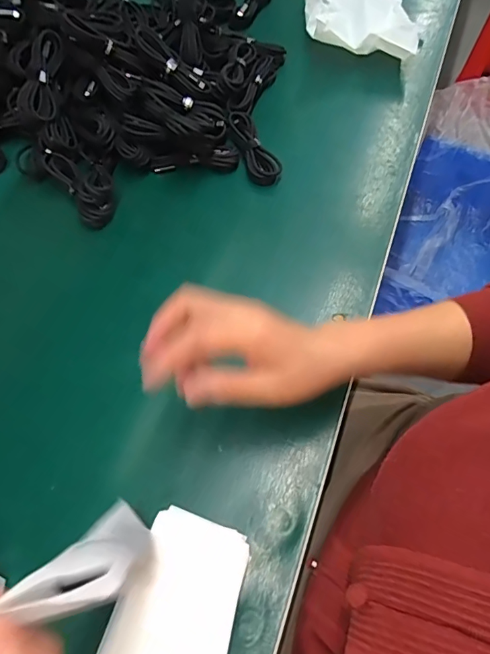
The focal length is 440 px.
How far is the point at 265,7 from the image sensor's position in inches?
29.22

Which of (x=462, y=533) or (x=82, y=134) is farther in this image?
(x=82, y=134)

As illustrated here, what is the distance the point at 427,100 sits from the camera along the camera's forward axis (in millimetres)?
590

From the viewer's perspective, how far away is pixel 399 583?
0.723 ft

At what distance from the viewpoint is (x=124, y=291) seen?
1.680 ft

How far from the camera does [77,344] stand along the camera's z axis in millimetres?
507

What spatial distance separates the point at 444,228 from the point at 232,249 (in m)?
1.154

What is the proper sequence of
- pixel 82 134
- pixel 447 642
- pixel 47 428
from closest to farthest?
pixel 447 642
pixel 47 428
pixel 82 134

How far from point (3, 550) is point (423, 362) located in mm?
418

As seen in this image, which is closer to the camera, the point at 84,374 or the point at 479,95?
the point at 84,374

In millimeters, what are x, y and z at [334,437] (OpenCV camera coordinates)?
(80, 98, 390)

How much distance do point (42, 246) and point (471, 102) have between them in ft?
4.503

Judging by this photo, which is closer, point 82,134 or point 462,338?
point 462,338

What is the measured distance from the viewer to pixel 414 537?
227 millimetres

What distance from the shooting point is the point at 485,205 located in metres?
1.405

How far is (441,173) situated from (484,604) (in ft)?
4.602

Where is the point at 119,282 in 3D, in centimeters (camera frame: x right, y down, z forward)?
(-14.5, -5.1, 51.1)

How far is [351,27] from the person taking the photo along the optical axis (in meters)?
0.592

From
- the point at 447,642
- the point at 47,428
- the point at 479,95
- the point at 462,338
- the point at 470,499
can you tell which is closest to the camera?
the point at 447,642

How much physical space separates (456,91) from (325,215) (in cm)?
113.8

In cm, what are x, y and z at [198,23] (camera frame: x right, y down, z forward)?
(-6.2, -40.9, 59.0)

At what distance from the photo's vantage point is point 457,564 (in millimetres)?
205

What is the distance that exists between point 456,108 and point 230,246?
47.41 inches
